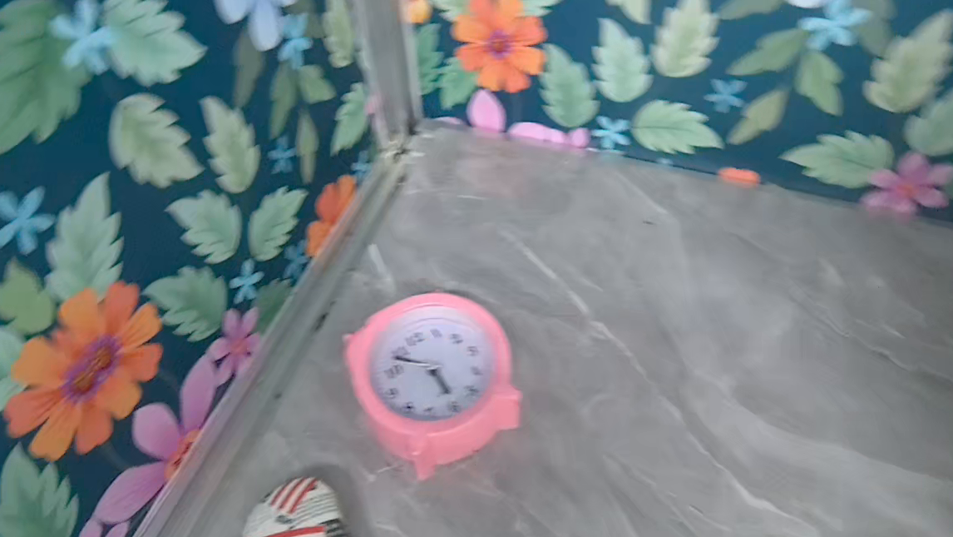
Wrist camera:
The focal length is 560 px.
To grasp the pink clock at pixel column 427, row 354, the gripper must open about 10.3 centimeters.
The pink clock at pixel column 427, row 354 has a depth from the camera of 38.2 centimeters.
